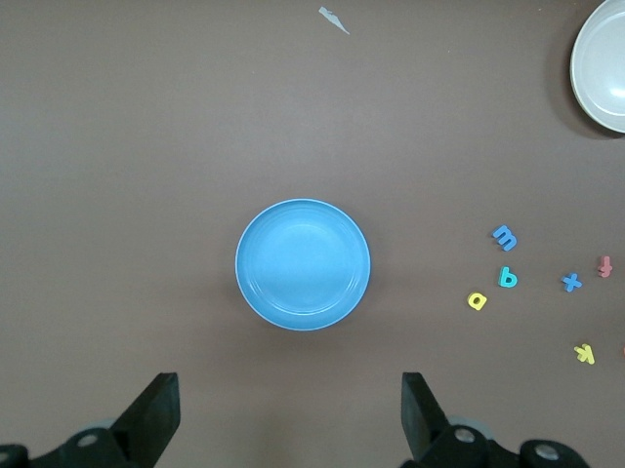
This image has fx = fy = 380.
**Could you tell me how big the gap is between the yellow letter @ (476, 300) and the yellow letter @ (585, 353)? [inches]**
Approx. 7 in.

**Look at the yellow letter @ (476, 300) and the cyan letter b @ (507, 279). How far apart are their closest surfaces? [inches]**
Approx. 1 in.

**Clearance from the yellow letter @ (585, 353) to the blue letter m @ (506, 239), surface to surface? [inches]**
Approx. 8 in.

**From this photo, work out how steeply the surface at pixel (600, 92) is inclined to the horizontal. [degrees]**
Approx. 1°.

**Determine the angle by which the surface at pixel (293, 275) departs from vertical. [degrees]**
Approx. 88°.

